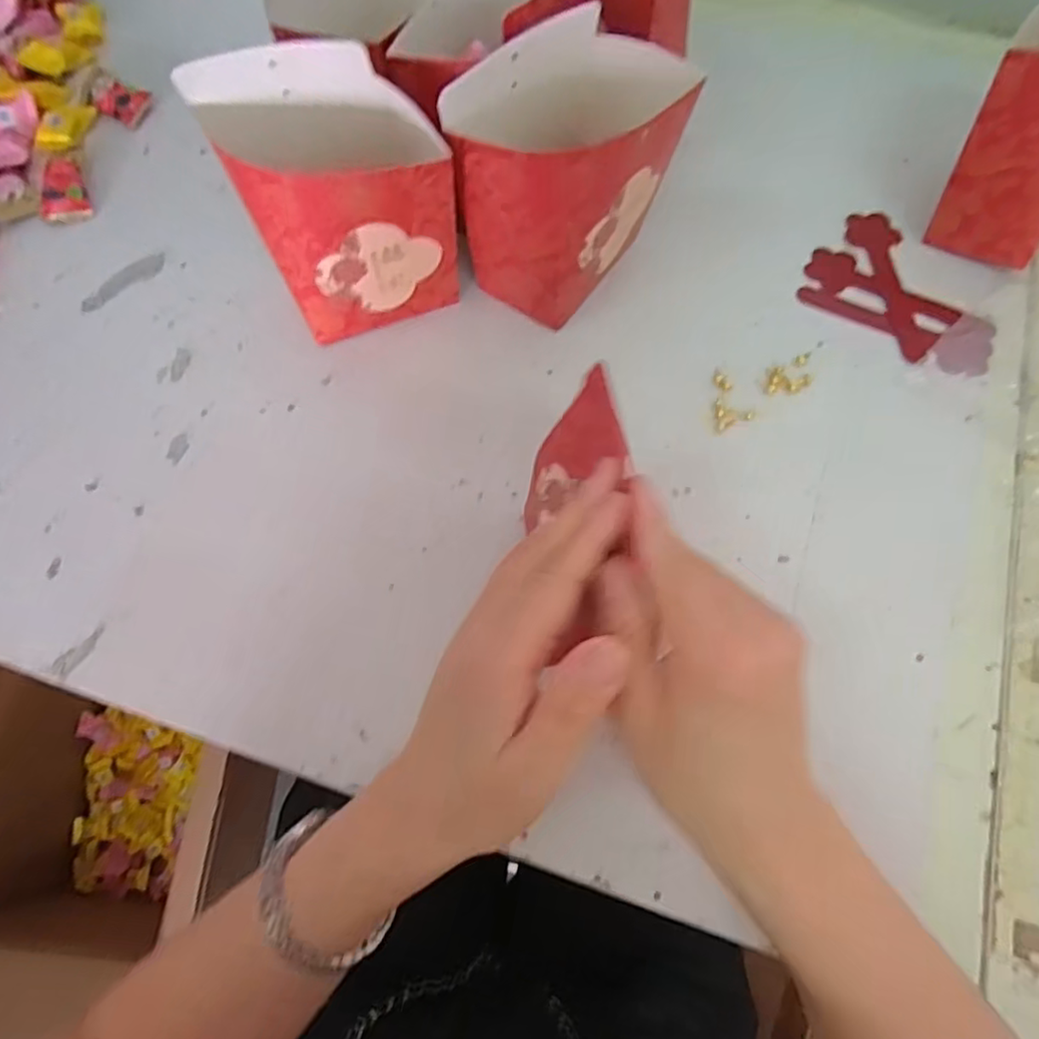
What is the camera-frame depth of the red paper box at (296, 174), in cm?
38.3
